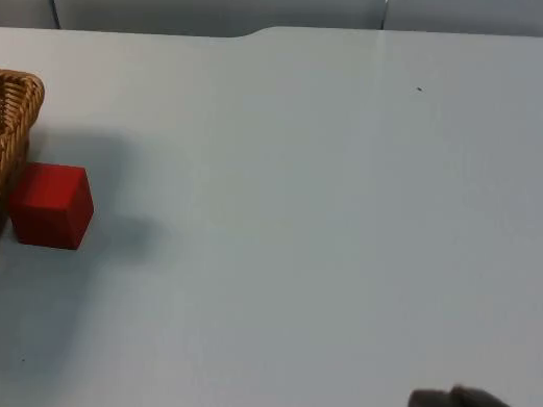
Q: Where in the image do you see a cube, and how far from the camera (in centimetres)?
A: (51, 205), 48.8 centimeters
